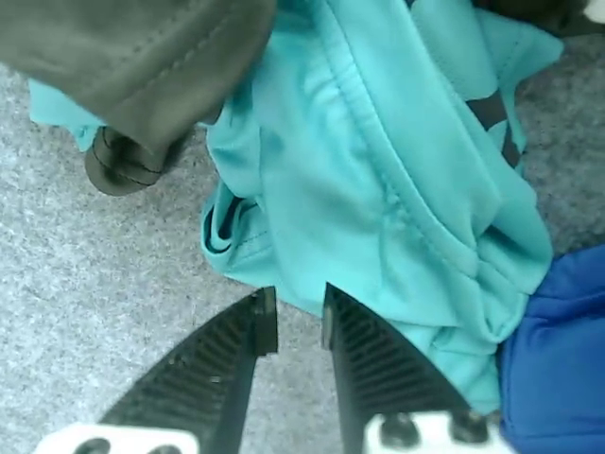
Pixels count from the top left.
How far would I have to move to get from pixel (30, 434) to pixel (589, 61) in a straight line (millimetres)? roughly 305 millimetres
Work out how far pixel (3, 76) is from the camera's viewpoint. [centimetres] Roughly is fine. Estimated at 18 centimetres.
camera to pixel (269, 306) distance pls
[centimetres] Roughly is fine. About 12 centimetres from the camera.
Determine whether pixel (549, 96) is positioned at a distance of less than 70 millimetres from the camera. no
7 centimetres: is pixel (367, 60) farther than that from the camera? yes
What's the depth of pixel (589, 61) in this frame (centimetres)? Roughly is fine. I'd say 16 centimetres.
